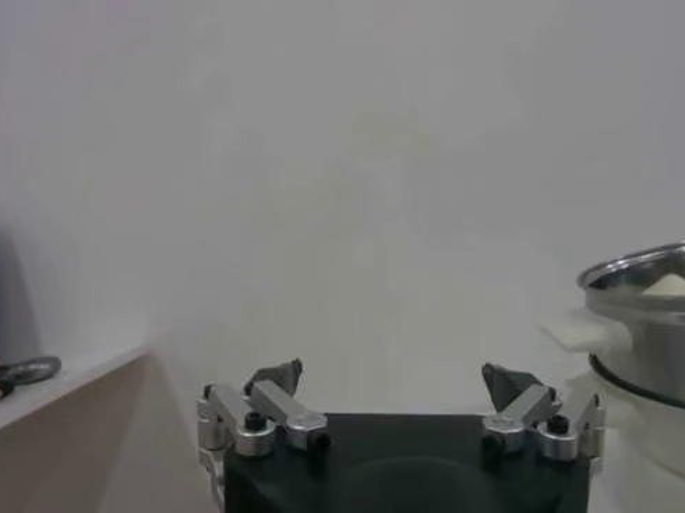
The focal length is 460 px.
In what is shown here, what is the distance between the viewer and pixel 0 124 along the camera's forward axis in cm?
73.0

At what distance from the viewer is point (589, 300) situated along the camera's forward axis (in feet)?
1.16

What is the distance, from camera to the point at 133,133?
2.309ft

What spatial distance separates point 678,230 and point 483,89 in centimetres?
34.6

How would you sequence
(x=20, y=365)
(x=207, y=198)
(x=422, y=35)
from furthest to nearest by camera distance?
(x=207, y=198)
(x=422, y=35)
(x=20, y=365)

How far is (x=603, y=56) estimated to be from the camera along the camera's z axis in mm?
612

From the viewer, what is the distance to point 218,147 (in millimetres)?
689

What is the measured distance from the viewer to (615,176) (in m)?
0.62

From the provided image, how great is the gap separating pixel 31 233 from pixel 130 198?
0.17 meters

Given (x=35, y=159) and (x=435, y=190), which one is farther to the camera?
(x=35, y=159)

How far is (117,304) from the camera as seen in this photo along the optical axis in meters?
0.73

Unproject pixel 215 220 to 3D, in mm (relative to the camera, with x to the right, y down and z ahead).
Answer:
(-187, -53, 698)

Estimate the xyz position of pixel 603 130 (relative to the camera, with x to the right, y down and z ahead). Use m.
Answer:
(0.369, -0.178, 0.621)

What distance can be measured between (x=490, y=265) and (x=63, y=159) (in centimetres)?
65.9

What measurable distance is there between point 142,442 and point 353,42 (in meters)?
0.69

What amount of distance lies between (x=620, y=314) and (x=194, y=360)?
1.977ft

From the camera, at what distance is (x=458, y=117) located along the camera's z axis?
0.64 meters

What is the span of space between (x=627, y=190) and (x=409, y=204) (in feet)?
1.02

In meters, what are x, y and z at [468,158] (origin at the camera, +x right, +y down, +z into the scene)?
(0.181, -0.141, 0.646)

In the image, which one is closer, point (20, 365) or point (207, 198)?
point (20, 365)

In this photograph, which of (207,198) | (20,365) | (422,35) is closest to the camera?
(20,365)

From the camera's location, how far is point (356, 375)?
27.27 inches

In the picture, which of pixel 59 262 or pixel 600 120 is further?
pixel 59 262
